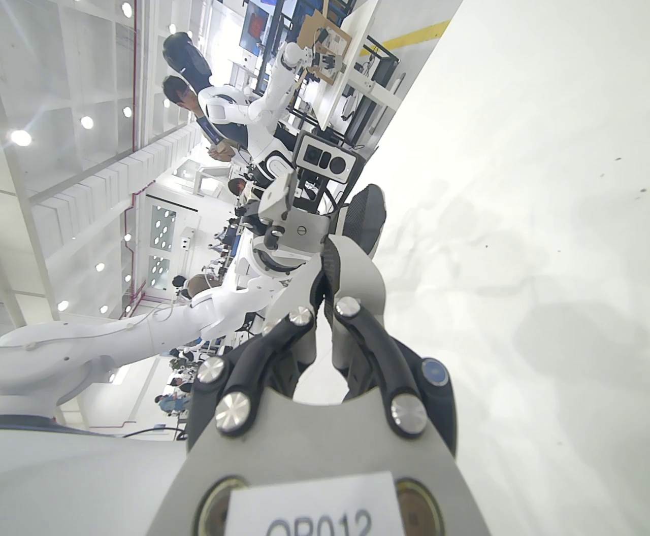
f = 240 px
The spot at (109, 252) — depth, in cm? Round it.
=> 433 cm, roughly.
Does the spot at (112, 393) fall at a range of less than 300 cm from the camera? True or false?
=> False
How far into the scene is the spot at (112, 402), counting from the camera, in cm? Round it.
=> 408 cm.
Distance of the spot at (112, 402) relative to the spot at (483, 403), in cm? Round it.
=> Best guess: 619 cm.
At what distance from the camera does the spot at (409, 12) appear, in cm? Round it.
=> Somewhere near 195 cm.
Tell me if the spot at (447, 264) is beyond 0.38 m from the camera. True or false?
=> False
